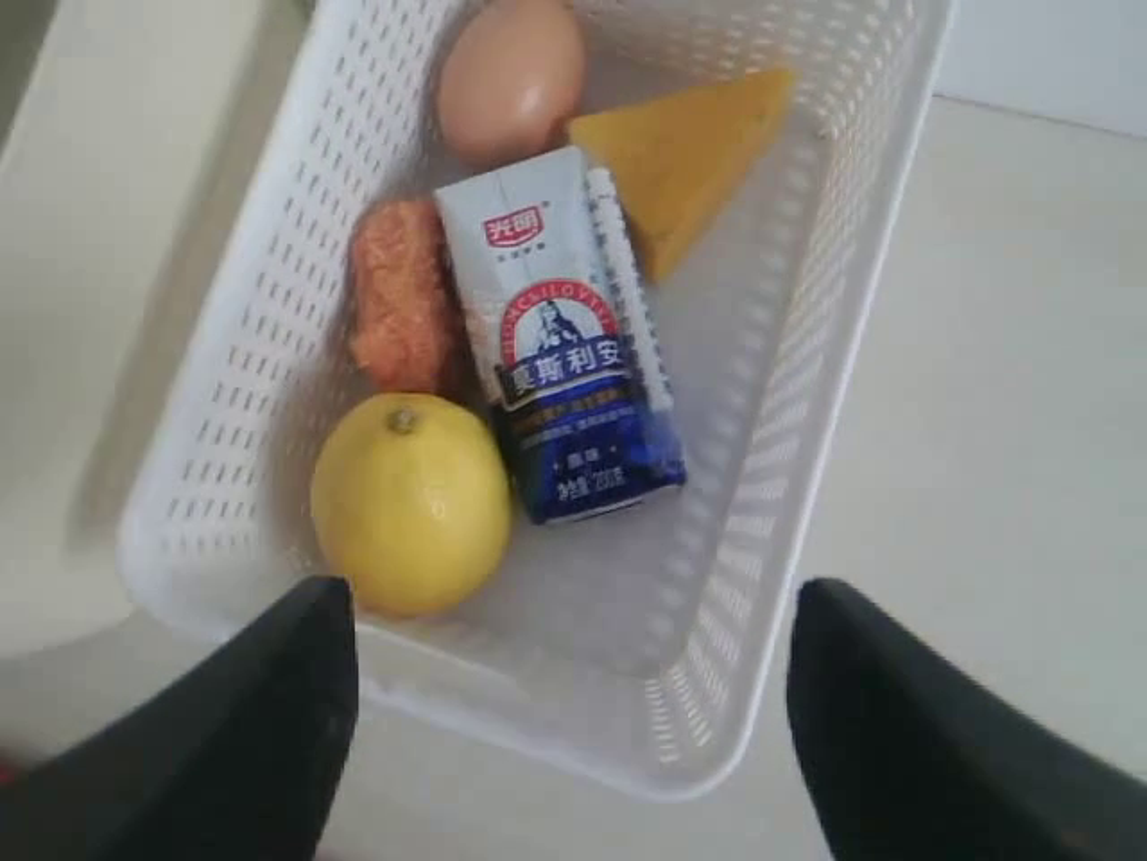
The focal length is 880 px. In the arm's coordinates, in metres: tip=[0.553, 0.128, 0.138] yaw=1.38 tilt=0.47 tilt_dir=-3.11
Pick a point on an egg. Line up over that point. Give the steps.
Egg: at (511, 81)
Where the gripper would land: (618, 555)
Gap right in the image ≈ -0.033 m
Gap up in the image ≈ 0.139 m
Image right, in the arm's axes = (cos(yaw), sin(yaw)) = (cos(1.38), sin(1.38)) = (0.190, 0.982)
Image up, in the arm's axes = (-sin(yaw), cos(yaw)) = (-0.982, 0.190)
Move = gap right × image right + gap up × image up = -0.033 × (0.190, 0.982) + 0.139 × (-0.982, 0.190) = (-0.143, -0.006) m
Target = tip + move = (0.553, 0.128) + (-0.143, -0.006) = (0.410, 0.122) m
Distance to move = √((-0.143)² + (-0.006)²) = 0.143 m
Lined up to begin with (within 0.02 m)? 0.143 ≥ 0.02, so no
